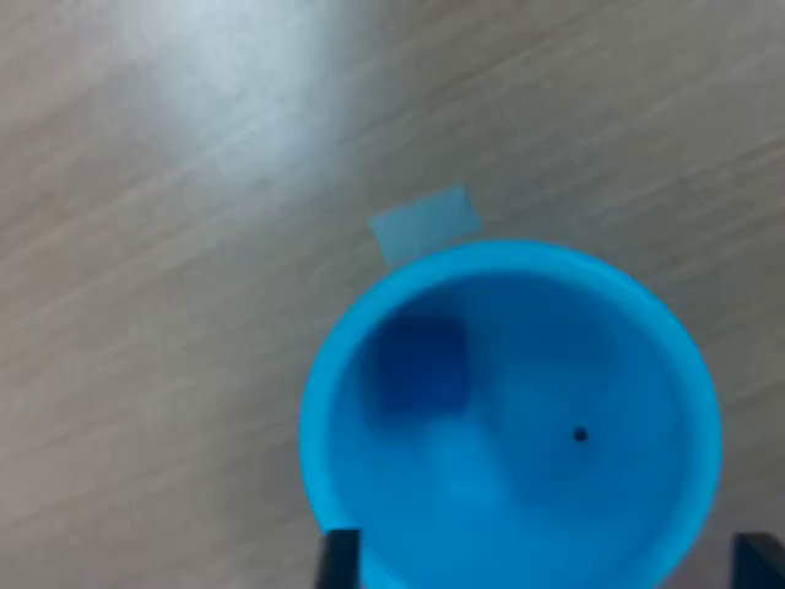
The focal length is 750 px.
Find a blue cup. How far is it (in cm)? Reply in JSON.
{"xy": [510, 416], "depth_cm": 25.0}
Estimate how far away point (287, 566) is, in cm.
26.9
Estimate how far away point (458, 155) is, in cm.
24.4
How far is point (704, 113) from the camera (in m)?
0.235
